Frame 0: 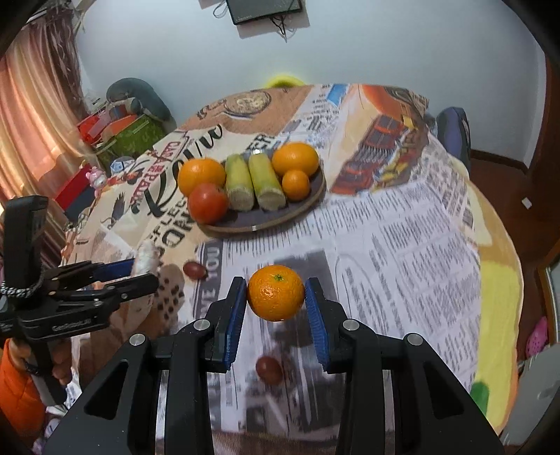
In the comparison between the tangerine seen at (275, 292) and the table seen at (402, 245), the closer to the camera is the tangerine.
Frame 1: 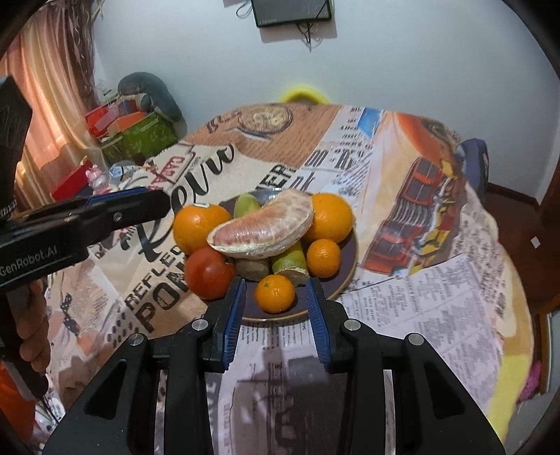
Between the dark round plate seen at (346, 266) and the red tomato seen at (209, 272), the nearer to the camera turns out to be the red tomato.
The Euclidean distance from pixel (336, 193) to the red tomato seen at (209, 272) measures 21.5 cm.
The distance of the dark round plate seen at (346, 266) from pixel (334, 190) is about 14.0 cm.
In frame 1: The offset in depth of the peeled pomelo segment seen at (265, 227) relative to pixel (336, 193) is -11.7 cm.
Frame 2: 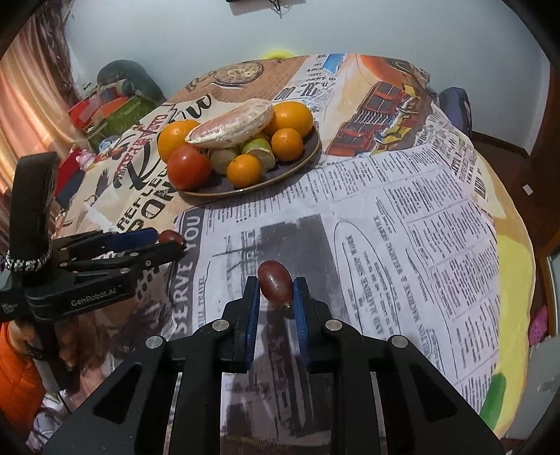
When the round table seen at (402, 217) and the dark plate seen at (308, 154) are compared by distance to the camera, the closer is the round table.
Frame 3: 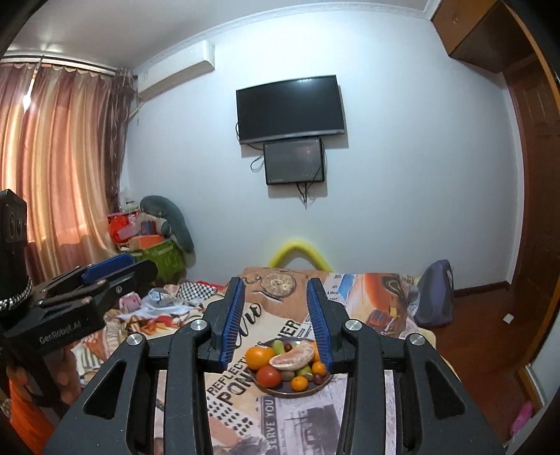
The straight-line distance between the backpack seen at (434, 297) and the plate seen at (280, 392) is 133.1 cm.
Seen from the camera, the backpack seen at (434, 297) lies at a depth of 111.8 cm.
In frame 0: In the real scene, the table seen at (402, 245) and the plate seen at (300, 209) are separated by 11.9 cm, point to point.
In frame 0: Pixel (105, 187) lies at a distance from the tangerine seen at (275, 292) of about 50.3 cm.
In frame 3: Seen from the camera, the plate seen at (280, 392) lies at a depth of 33.9 cm.
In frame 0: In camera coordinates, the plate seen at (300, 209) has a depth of 23.9 cm.
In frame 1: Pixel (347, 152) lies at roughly 35.7 cm from the camera.
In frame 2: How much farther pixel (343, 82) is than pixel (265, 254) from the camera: 15.4 cm.
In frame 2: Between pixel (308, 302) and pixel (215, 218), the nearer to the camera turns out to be pixel (308, 302).
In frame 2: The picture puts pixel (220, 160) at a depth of 22.0 cm.
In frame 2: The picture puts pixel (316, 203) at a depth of 19.5 cm.
